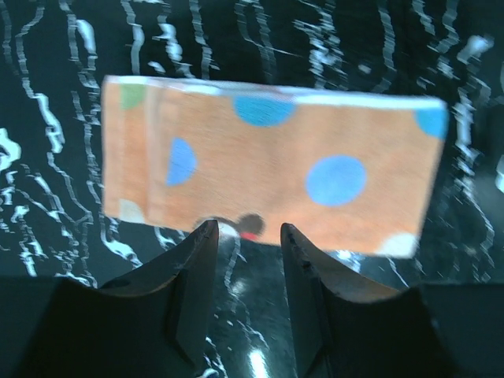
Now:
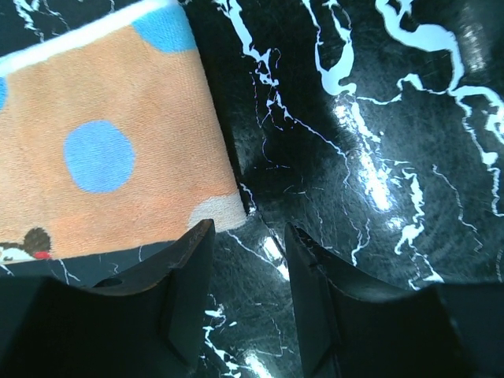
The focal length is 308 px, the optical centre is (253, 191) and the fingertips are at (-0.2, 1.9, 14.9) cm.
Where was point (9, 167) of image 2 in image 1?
[258, 163]
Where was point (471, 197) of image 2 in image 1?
out of view
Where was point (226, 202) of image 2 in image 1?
[412, 239]
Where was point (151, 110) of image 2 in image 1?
[394, 164]
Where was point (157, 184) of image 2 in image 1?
[370, 212]
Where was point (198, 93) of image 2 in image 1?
[433, 166]
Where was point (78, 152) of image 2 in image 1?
[323, 172]
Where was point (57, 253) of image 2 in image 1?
[264, 238]
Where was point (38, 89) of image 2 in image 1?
[320, 121]
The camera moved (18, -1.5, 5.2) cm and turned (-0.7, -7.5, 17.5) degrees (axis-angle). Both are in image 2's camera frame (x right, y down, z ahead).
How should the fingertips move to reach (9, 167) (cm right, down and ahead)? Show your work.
Same point in image 1: (258, 163)
Lens distortion: small
Without the rotation = (258, 163) rotated by (0.7, 7.5, -17.5) degrees = (289, 153)
Disparity in x = 289 − 9 = 280 px
Pixels from centre = 289 − 253 = 36 px
Depth = (focal length × move right − pixels from centre × move ahead) ÷ disparity = (308 × 18 − 36 × 5.2) ÷ 280 = (5544 − 187.2) ÷ 280 = 5356.8 ÷ 280 = 19.1 cm
Right of the camera ≈ -15.4 cm
Down from the camera ≈ -1.5 cm
Offset = (right, down, depth) − fingertips = (-15.4, -1.5, 19.1) − (-0.2, 1.9, 14.9) = (-15.2, -3.4, 4.2) cm
Between the fingers? no
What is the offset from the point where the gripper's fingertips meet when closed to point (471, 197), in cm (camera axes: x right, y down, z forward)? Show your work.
Same point in image 1: out of view, so can't triangulate
Depth by eye ≈ 17.0 cm
Right of the camera ≈ 12.2 cm
Down from the camera ≈ 0.3 cm
Offset = (right, down, depth) − fingertips = (12.2, 0.3, 17.0) − (-0.2, 1.9, 14.9) = (12.4, -1.6, 2.1) cm
Between the fingers? no
